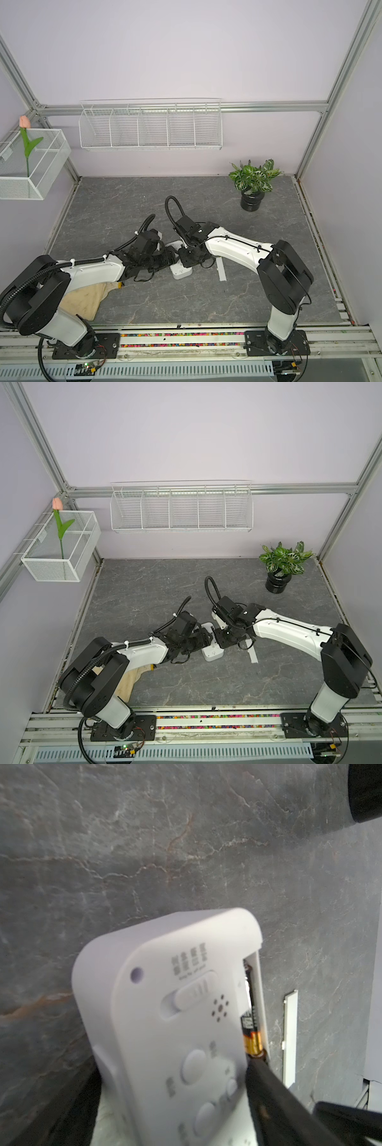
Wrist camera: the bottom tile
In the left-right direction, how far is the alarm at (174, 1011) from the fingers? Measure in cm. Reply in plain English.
0.2 cm to the right.
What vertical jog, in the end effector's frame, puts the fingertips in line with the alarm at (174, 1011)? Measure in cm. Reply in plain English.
Jog 4.3 cm up.
